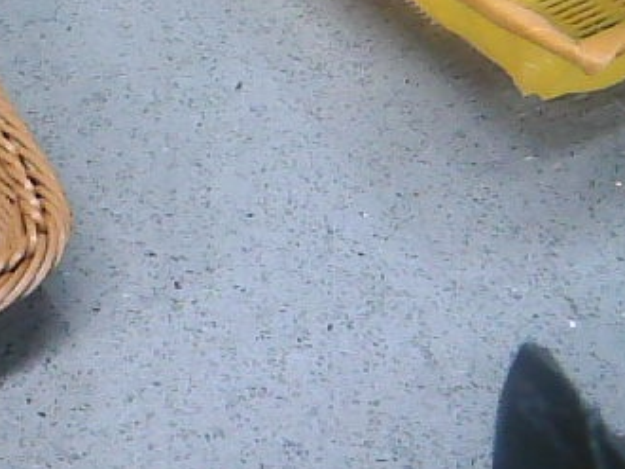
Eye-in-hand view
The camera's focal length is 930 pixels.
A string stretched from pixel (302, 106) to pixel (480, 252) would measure 107 millimeters.
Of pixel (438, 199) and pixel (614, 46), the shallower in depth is pixel (614, 46).
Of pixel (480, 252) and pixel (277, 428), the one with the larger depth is pixel (480, 252).
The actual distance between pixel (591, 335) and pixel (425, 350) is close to 67 millimeters.
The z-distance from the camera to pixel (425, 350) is 356 millimeters.
